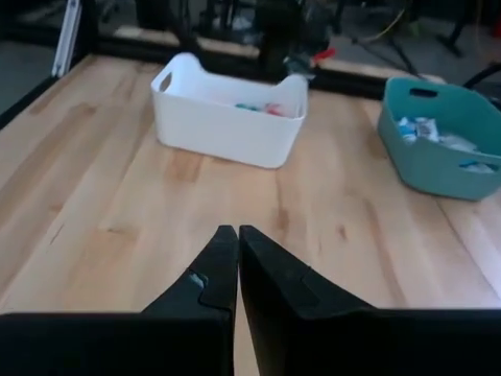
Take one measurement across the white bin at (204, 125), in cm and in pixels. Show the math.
Physical span ≈ 18.1 cm
Edge pixels: (152, 95), (300, 125)
Span in the image = √((300 - 152)² + (125 - 95)²) = 151 px
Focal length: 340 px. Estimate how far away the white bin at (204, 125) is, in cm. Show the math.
Depth = focal length × physical span / span in the image = 340 × 18.1 / 151 = 40.8 cm
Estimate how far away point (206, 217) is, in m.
0.374
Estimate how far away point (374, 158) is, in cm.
49.8
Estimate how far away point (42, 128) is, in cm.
46.4
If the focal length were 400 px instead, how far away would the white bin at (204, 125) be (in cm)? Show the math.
Depth = focal length × physical span / span in the image = 400 × 18.1 / 151 = 47.9 cm
